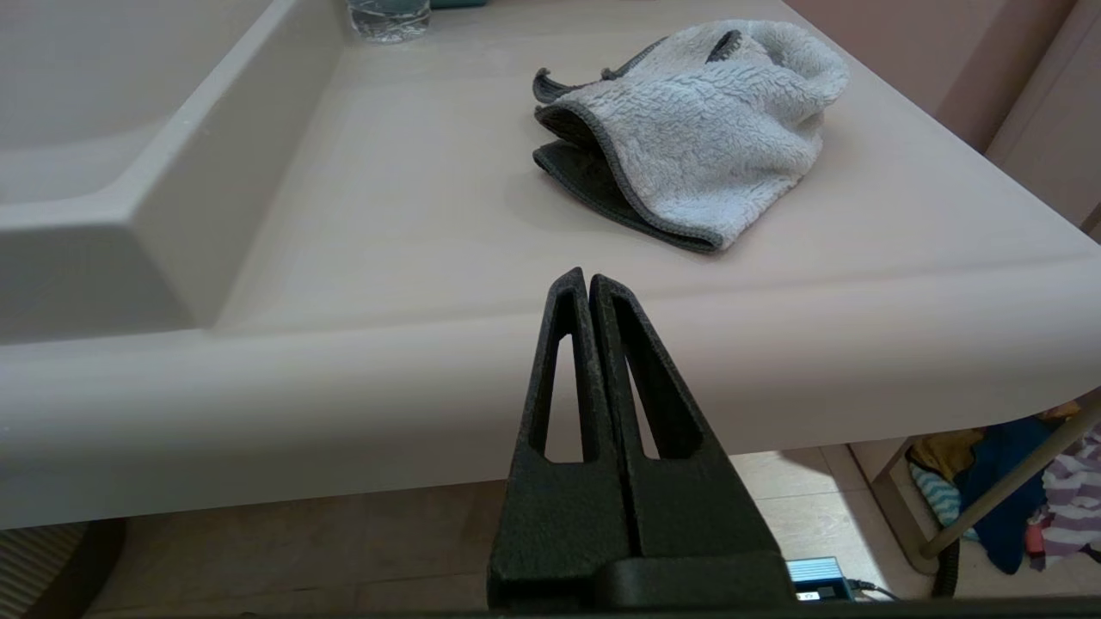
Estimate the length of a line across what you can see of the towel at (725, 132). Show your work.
Real span ≈ 13.4 cm
Endpoints: (558, 180), (832, 103)
Span in pixels = √((832 − 558)² + (180 − 103)²) = 285 px
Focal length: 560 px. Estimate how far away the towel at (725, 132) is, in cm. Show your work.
Distance = focal length × real span / span in pixels = 560 × 13.4 / 285 = 26.3 cm
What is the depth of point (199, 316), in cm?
21.8
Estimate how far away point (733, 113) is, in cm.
24.4
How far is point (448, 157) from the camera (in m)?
0.31
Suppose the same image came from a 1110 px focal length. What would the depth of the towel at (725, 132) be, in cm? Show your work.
Distance = focal length × real span / span in pixels = 1110 × 13.4 / 285 = 52.2 cm
